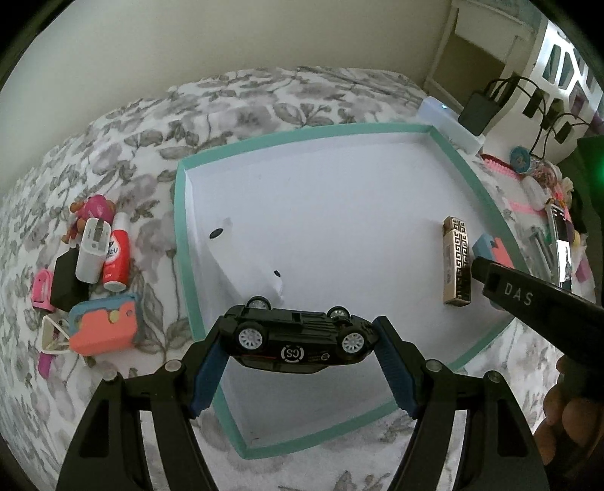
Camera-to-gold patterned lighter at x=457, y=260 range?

Along the camera's viewing axis, the gold patterned lighter at x=457, y=260 is 6.3 in out.

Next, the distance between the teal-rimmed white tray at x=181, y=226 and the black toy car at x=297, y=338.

The 3D distance between the teal-rimmed white tray at x=181, y=226 and the black toy car at x=297, y=338 comes to 4.7 in.

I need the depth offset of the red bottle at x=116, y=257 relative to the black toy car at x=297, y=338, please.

Along the optical axis, the red bottle at x=116, y=257 is offset behind the black toy car at x=297, y=338 by 2.3 in.

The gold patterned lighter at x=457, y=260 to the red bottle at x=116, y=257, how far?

Going straight from the gold patterned lighter at x=457, y=260 to the red bottle at x=116, y=257 covers 11.0 in.

